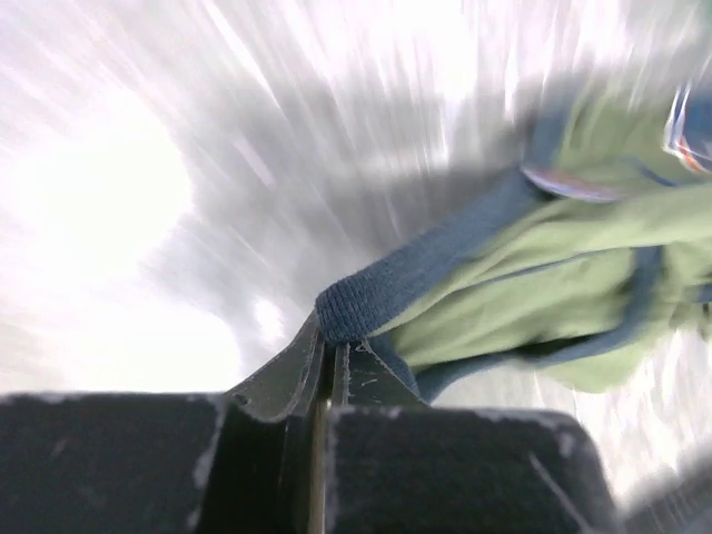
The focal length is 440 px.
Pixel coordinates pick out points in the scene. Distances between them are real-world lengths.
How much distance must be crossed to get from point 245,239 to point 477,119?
0.569 feet

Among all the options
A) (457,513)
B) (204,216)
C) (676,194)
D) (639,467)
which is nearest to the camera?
(457,513)

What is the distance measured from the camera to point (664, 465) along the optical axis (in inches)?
17.32

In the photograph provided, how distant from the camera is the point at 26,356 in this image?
0.239 metres

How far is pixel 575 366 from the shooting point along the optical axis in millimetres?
348

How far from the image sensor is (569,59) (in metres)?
0.305

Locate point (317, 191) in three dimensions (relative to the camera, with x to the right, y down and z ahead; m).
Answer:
(-0.023, -0.048, 0.270)

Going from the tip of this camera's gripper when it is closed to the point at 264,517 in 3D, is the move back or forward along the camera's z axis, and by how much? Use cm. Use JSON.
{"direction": "back", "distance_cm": 9.7}

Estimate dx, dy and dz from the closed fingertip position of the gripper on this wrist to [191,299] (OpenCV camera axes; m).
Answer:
(-0.092, 0.000, 0.111)

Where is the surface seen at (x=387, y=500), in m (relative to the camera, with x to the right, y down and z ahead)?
(0.002, 0.016, 0.030)

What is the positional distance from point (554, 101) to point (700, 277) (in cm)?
18.6

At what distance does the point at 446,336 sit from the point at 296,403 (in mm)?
207

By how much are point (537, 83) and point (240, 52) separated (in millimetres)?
201

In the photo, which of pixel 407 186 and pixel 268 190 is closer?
pixel 268 190

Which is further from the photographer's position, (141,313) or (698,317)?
(698,317)

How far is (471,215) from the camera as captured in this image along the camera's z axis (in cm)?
24.3

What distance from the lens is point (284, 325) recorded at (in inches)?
11.10

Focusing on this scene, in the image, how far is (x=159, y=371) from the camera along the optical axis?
0.264 m

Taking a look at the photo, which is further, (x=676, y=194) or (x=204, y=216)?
(x=676, y=194)

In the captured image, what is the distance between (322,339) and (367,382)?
0.029 m

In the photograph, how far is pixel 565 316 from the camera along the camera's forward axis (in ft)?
1.024

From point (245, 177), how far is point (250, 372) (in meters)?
0.123

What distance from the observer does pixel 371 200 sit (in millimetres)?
282

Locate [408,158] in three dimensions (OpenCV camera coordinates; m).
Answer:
(0.035, -0.073, 0.284)

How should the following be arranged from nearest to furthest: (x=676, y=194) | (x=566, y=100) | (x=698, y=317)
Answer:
(x=676, y=194), (x=566, y=100), (x=698, y=317)

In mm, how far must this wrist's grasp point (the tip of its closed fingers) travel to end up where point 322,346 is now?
41

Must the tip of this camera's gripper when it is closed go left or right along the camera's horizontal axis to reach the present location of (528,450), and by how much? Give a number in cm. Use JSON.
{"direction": "right", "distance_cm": 1.9}
